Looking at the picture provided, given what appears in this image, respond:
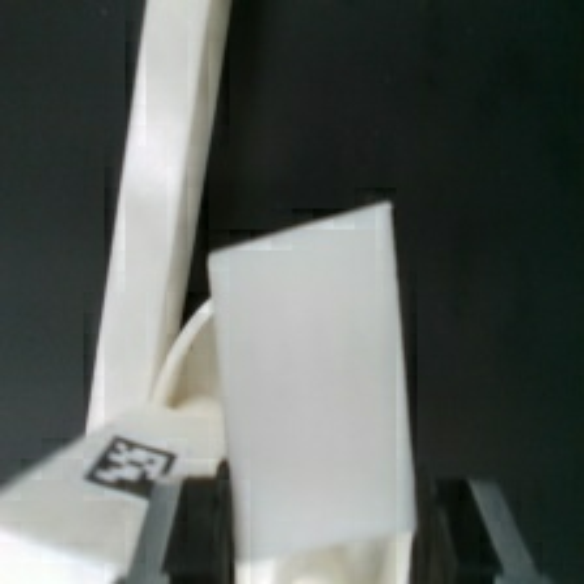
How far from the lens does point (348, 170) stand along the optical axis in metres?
0.17

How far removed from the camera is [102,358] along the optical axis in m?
0.15

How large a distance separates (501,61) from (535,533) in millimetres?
116

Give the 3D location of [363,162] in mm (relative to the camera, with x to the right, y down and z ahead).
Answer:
(28, -29, 172)

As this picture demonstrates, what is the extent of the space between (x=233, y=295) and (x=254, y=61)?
0.11m

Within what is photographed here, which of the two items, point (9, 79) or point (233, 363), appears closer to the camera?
point (233, 363)

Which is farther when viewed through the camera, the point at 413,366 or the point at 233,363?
the point at 413,366

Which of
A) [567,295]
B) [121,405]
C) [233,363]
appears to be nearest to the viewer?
[233,363]

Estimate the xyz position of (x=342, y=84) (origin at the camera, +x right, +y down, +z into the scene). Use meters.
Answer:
(0.019, -0.047, 0.169)

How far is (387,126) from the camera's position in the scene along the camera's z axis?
17.0cm

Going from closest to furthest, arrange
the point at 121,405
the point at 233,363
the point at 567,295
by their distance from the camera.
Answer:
the point at 233,363 → the point at 121,405 → the point at 567,295

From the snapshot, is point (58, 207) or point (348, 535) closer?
point (348, 535)

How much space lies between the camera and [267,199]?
174 millimetres

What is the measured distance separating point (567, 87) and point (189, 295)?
163mm

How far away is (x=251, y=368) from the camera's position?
7.9 centimetres

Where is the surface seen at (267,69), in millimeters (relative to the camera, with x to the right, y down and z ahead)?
(-12, -51, 170)

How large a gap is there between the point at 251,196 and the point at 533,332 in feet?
0.41

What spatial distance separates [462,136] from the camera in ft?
0.56

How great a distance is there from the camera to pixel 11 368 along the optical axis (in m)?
0.18

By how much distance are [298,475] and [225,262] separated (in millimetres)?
32

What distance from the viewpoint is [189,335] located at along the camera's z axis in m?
0.15

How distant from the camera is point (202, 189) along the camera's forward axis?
17.3 cm

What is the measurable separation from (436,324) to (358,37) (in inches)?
2.96
